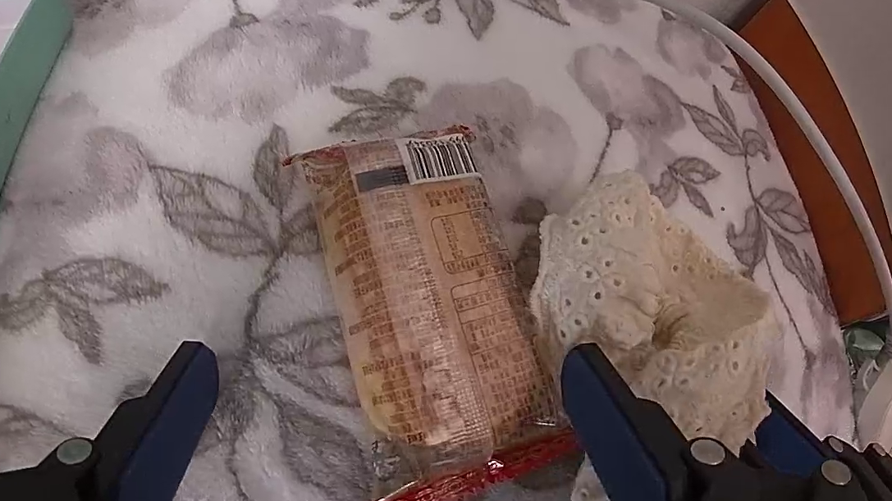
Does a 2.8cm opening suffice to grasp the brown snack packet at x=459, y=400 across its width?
no

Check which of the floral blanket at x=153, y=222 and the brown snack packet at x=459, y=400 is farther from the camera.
floral blanket

